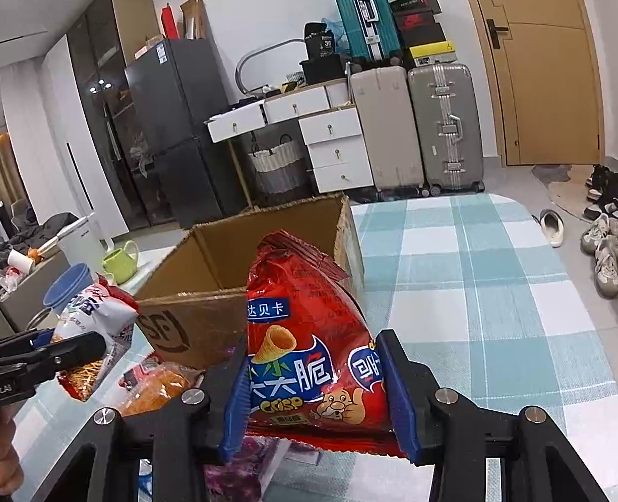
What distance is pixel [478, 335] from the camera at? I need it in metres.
0.25
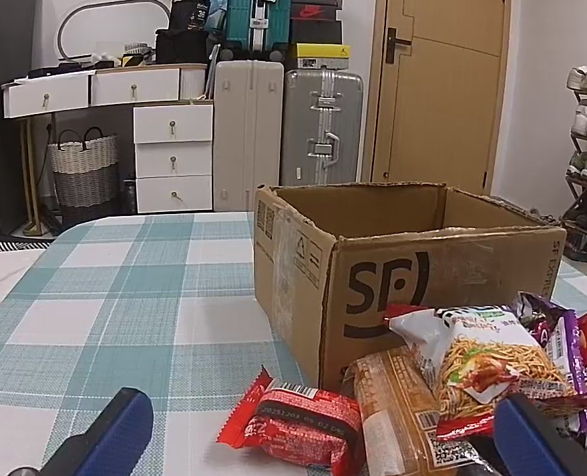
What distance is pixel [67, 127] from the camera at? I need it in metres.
2.09
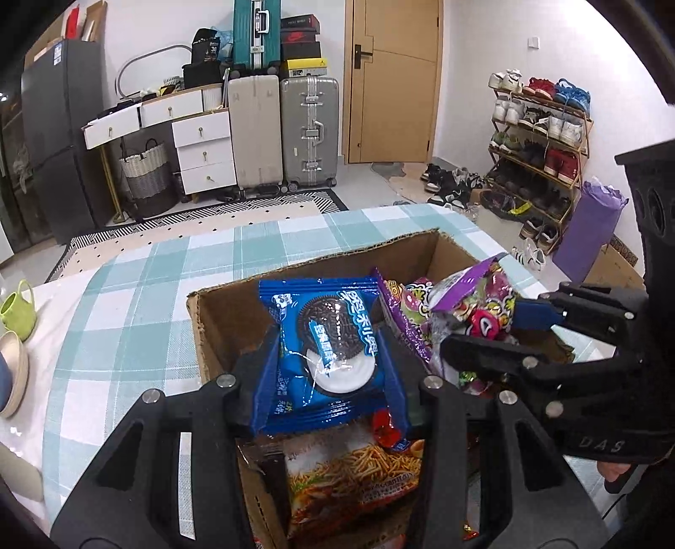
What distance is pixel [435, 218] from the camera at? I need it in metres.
0.53
